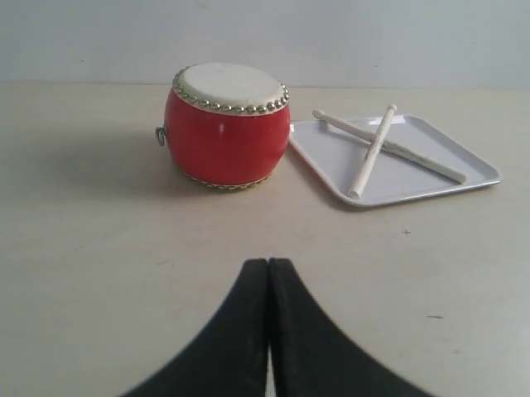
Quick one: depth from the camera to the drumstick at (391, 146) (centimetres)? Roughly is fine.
56

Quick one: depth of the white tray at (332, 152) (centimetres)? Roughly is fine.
54

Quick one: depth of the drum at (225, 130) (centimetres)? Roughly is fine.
39

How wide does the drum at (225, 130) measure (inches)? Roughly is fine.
5

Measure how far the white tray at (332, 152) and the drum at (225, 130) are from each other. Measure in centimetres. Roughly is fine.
20

